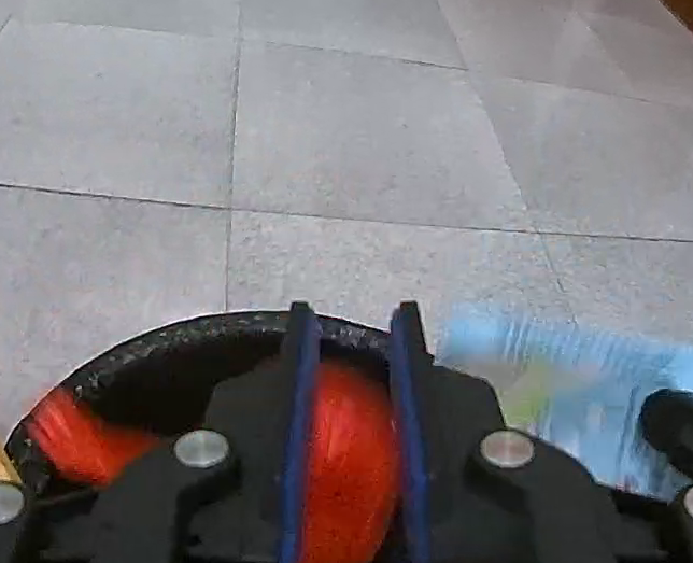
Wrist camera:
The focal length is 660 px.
Is the surface at column 469, row 12 more than 0.64 m from where the picture was taken?
yes
Depth-wise, how much farther is the surface at column 524, row 192 than the point at column 135, row 370? Measure in m.
0.703
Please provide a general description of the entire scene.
A black gripper with blue-lined fingers is positioned over a dark, rounded container, with red material visible between the fingers and at the left. A light blue, packet-like item appears blurred at the right. The background is a floor of grey tiles.
dist the surface at column 538, row 27 to the point at column 135, row 370? Measure in m.
1.518
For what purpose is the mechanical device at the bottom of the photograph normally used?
Grasping and holding objects.
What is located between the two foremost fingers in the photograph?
A red object is located between the two fingers.
